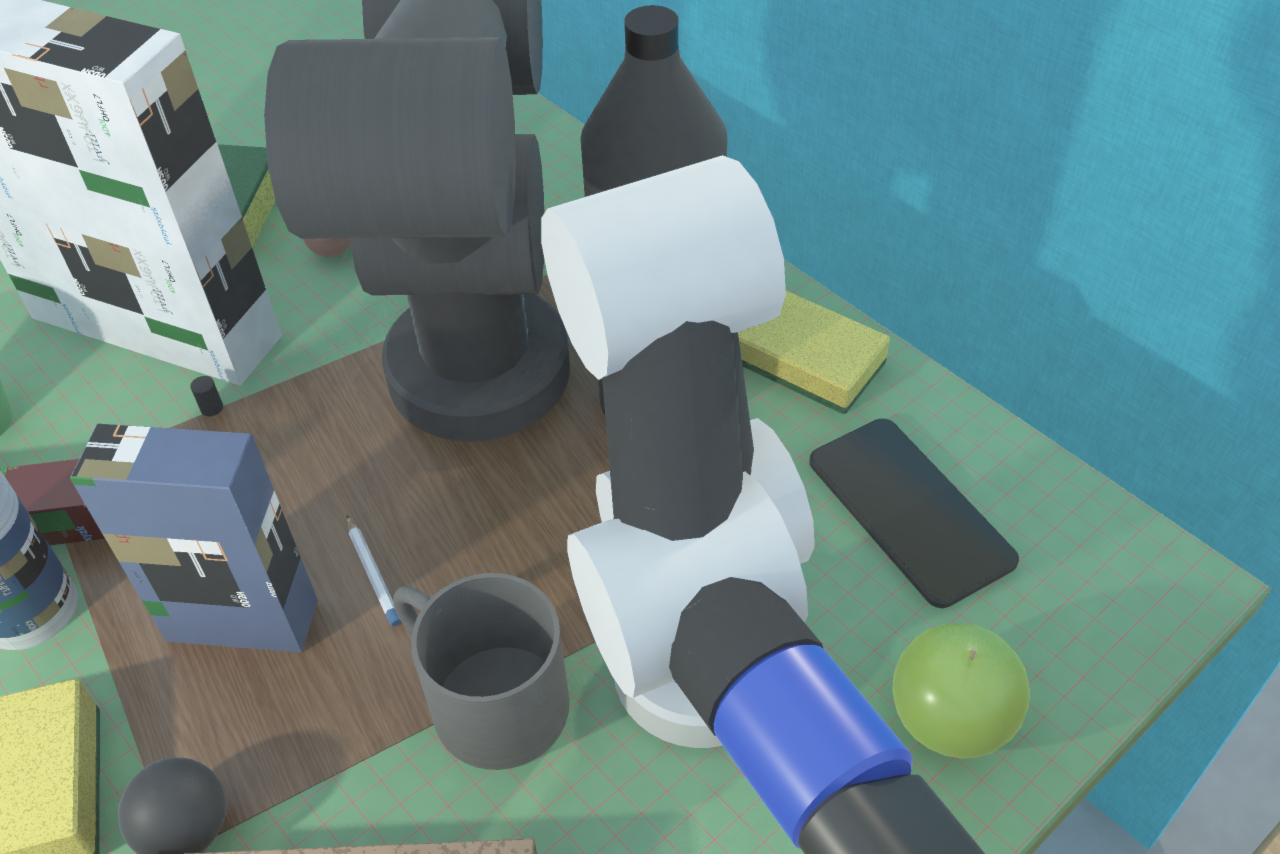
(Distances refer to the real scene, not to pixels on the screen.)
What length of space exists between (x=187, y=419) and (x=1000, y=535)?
0.58m

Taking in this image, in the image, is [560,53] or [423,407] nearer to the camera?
[423,407]

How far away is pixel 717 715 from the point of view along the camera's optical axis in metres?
0.55

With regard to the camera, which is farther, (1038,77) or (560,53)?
(560,53)

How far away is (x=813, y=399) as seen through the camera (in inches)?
36.98

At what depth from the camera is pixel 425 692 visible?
0.73m

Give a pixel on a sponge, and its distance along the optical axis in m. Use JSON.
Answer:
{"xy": [815, 353], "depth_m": 0.933}

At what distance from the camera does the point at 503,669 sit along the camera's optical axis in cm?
79.7

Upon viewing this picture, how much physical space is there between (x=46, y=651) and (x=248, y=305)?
27.9cm

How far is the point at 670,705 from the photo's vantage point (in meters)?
0.74

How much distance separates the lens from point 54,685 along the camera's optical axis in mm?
760

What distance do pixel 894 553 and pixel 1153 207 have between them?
1.207ft

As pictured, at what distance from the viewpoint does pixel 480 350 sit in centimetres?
89.0

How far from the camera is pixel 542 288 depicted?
102.4 centimetres

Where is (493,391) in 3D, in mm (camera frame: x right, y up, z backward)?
(-103, 25, -906)

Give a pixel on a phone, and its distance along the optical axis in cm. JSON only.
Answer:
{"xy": [914, 513], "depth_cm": 86.2}

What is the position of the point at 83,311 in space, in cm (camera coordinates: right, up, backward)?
(-42.2, 8.8, -97.7)

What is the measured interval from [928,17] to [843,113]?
15.4cm

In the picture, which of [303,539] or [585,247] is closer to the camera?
[585,247]
